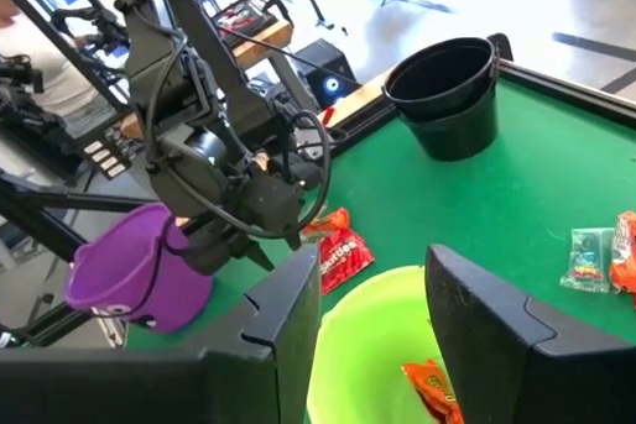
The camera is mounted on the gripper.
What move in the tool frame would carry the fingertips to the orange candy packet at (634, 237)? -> 242 mm right / 98 mm down / 221 mm forward
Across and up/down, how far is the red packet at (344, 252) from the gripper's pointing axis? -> 12 mm left / 187 mm down
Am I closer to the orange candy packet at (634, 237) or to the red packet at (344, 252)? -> the orange candy packet
